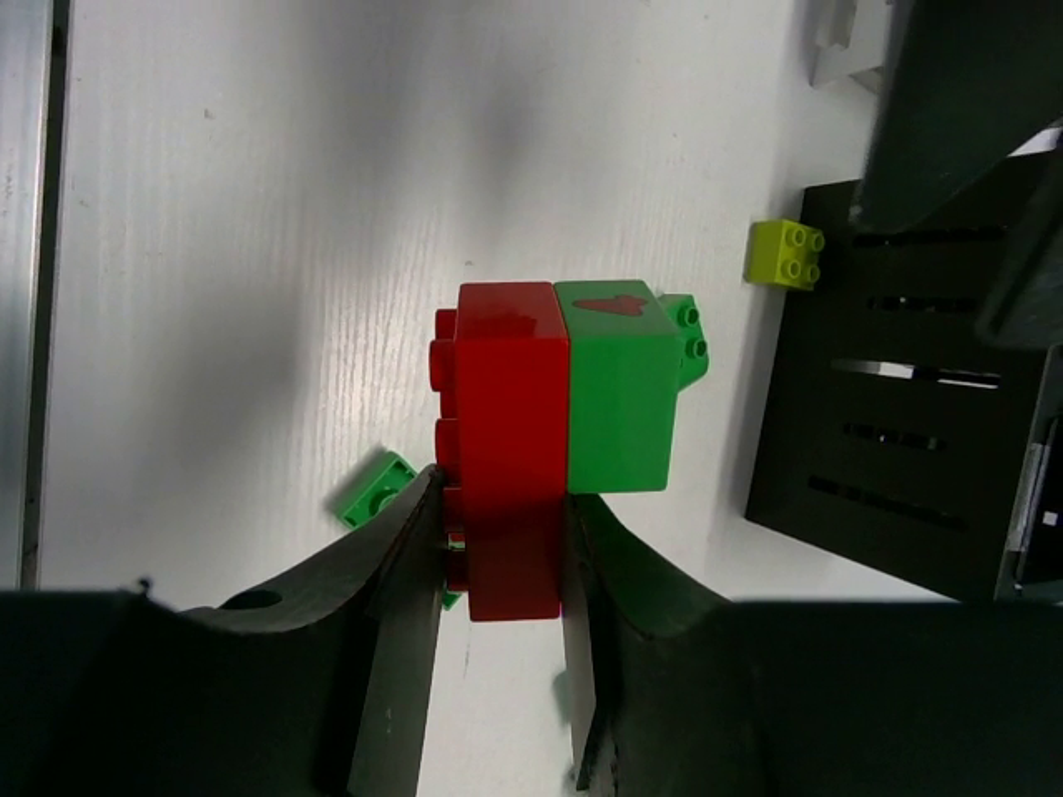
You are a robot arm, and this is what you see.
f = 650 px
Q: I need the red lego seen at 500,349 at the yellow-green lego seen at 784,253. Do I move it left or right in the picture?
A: right
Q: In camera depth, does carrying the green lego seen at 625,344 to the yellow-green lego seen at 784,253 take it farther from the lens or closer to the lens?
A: farther
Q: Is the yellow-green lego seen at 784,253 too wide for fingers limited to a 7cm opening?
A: nope
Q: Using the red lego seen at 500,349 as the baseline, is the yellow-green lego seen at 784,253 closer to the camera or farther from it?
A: farther
